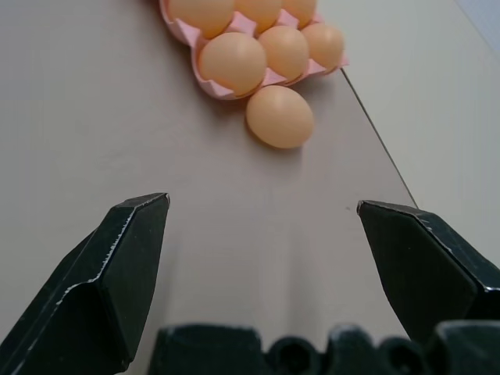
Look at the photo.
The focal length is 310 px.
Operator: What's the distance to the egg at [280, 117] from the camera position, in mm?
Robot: Close to 195 mm.
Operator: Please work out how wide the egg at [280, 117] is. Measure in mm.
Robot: roughly 44 mm
